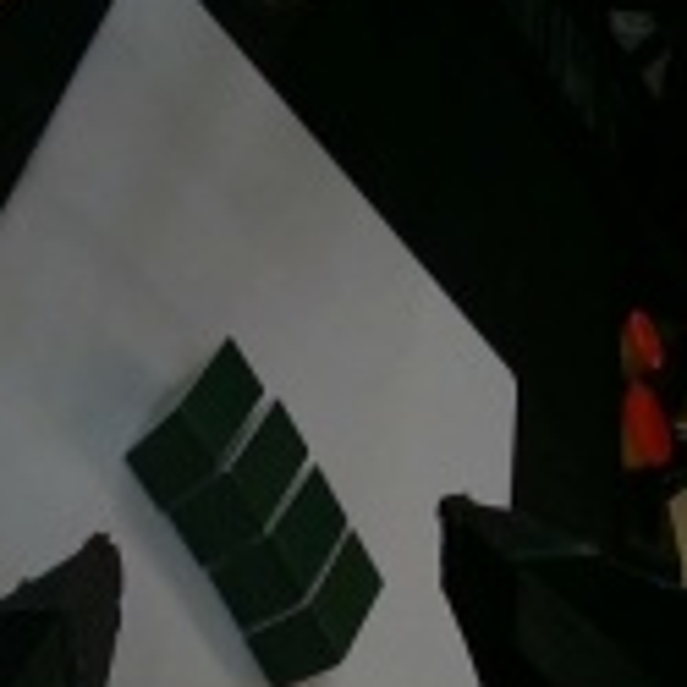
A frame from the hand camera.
Range to the surface at 519,316?
roughly 54.9 centimeters
What's the range from the camera to the surface at 211,656?
roughly 29.4 centimeters
Please tell me the depth of the surface at 612,68 as seen from the camera.
roughly 83.7 centimeters
What depth would a depth sensor at the camera report for the surface at 508,68?
roughly 66.4 centimeters
How far away from the viewer does the surface at 222,13 sit?
roughly 43.0 centimeters
How far does the camera sit from the surface at 513,387?
roughly 50.4 centimeters
The surface at 376,255 is how far from the camera?
roughly 45.2 centimeters
